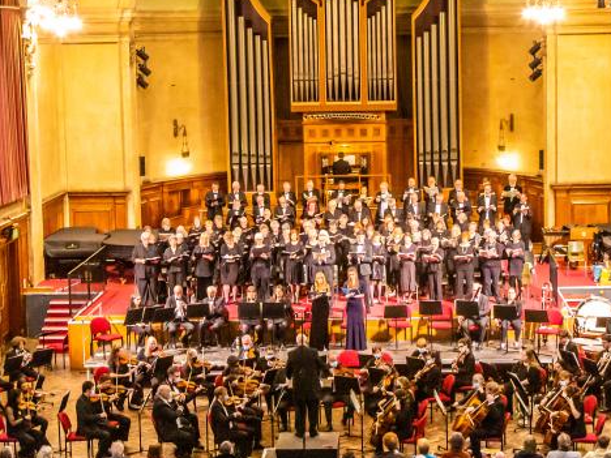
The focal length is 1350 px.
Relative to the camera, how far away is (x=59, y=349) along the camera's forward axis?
24259 mm

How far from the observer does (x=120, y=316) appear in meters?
23.8

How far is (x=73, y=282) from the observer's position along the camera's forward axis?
27.0 meters

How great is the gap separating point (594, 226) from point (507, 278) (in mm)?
5767

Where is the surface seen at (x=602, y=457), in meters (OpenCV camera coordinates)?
(3.15, 2.42, 14.25)

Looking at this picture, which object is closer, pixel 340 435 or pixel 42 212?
pixel 340 435

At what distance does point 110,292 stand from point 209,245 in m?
3.49

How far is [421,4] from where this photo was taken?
31.9 metres

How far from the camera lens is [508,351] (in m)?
21.7

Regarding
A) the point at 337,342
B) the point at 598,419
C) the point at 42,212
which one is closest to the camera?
the point at 598,419

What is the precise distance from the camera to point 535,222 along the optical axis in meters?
30.7

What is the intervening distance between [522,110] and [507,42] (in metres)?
1.68

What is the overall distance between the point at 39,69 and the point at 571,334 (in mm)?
12961

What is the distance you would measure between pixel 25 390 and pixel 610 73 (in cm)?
1549

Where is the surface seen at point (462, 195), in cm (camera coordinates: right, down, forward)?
(321, -69, 2740)

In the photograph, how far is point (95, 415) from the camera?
1781cm

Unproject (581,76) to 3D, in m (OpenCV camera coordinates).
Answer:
(5.94, -3.29, 28.83)

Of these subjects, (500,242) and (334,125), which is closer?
(500,242)

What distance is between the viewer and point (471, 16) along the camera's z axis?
32.3m

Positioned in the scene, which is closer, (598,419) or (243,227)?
(598,419)

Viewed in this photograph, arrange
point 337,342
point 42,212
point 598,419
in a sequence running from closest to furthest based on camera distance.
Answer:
point 598,419 < point 337,342 < point 42,212

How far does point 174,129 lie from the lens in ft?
107

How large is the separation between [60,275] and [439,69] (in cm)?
1027
